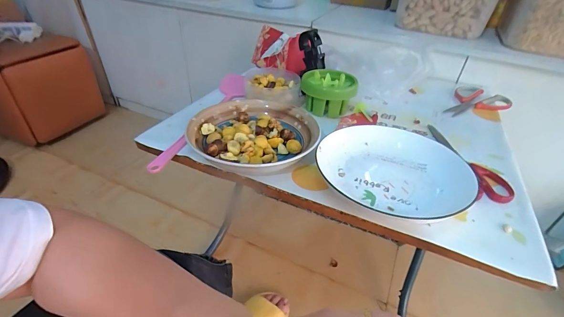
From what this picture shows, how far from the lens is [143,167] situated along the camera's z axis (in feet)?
3.591

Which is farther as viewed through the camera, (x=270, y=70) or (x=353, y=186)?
(x=270, y=70)

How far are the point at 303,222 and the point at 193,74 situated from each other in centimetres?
78.4

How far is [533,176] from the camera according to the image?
2.694ft

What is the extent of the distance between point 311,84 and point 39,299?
0.480 meters

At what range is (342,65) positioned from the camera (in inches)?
26.94

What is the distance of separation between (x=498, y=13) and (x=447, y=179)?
0.711 m

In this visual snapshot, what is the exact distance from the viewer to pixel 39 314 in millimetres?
314

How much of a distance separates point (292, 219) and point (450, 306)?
0.470m

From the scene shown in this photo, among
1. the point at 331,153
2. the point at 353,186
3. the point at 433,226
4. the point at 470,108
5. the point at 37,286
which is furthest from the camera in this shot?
the point at 470,108

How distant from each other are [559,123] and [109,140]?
57.32 inches

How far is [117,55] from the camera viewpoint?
1.244 metres

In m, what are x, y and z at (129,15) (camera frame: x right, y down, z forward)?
(-0.539, -0.506, 1.042)

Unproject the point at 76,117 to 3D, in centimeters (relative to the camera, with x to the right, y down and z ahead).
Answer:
(-87.7, -17.6, 126.1)

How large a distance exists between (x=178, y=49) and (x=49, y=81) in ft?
1.568

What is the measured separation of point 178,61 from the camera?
121.5cm

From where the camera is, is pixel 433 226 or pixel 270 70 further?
pixel 270 70

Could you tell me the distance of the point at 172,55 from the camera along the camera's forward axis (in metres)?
1.196

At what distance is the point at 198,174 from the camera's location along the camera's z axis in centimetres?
102.4

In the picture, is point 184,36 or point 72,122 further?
point 72,122

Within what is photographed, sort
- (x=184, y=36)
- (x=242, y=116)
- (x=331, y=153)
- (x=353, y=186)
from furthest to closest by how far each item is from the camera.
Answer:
(x=184, y=36) > (x=242, y=116) > (x=331, y=153) > (x=353, y=186)

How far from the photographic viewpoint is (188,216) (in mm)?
989

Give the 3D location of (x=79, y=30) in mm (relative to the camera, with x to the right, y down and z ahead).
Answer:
(-812, -514, 1184)
